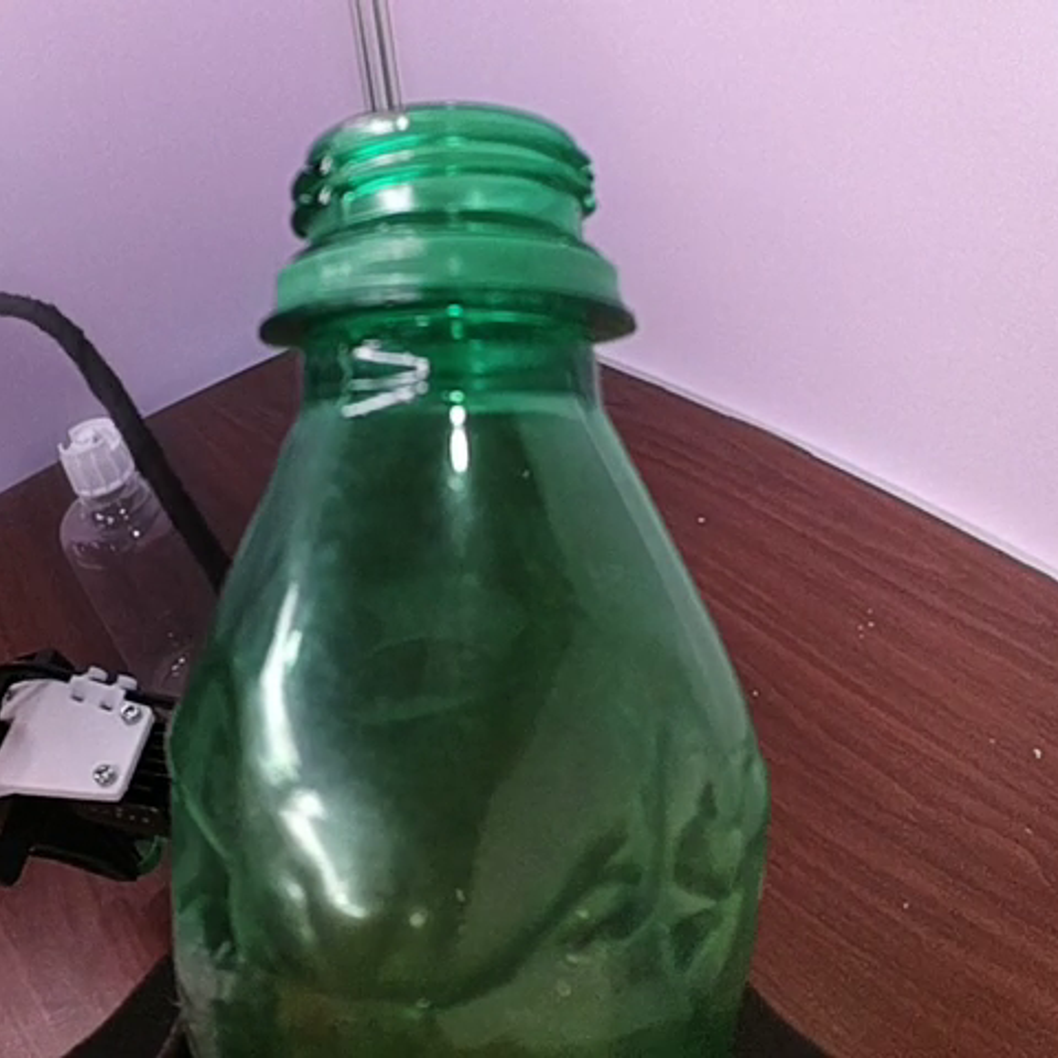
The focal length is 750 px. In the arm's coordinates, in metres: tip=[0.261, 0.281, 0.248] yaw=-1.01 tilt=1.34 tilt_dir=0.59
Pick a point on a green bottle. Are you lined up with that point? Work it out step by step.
Green bottle: pixel (470, 781)
Going straight down, the gripper lands at: (441, 924)
Error right in the image ≈ 0.008 m
Error up in the image ≈ -0.011 m, after correcting for the viewing angle (in raw pixels, the point is above the landing spot)
Image right, in the arm's axes = (cos(yaw), sin(yaw)) = (cos(-1.01), sin(-1.01)) = (0.532, -0.847)
Image up, in the arm's axes = (-sin(yaw), cos(yaw)) = (0.847, 0.532)
Move = error right × image right + error up × image up = 0.008 × (0.532, -0.847) + (-0.011) × (0.847, 0.532) = (-0.005, -0.013) m
New position = tip + move = (0.261, 0.281) + (-0.005, -0.013) = (0.256, 0.268) m
Distance to move = √((-0.005)² + (-0.013)²) = 0.014 m
Lined up (within 0.02 m)? 0.014 < 0.02, so yes
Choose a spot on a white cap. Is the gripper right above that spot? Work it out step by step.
White cap: pixel (98, 463)
Going straight down, the gripper lands at: (441, 924)
Error right in the image ≈ -0.165 m
Error up in the image ≈ 0.236 m
Image right, in the arm's axes = (cos(yaw), sin(yaw)) = (cos(-1.01), sin(-1.01)) = (0.532, -0.847)
Image up, in the arm's axes = (-sin(yaw), cos(yaw)) = (0.847, 0.532)
Move = error right × image right + error up × image up = -0.165 × (0.532, -0.847) + 0.236 × (0.847, 0.532) = (0.112, 0.265) m
New position = tip + move = (0.261, 0.281) + (0.112, 0.265) = (0.373, 0.546) m
Distance to move = √(0.112² + 0.265²) = 0.288 m
Lined up (within 0.02 m)? 0.288 ≥ 0.02, so no
